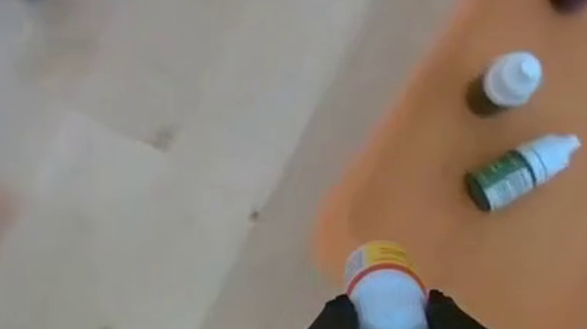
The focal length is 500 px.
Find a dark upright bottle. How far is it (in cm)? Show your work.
Pixel: (509, 80)
Opposite edges: (474, 113), (536, 58)
Size in the image = √((536 - 474)² + (113 - 58)²) = 83 px
Actual size ≈ 3.4 cm
Distance = focal length × actual size / size in the image = 500 × 3.4 / 83 = 20.5 cm
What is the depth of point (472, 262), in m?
0.22
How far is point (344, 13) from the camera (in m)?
0.22
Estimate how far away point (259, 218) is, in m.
0.22
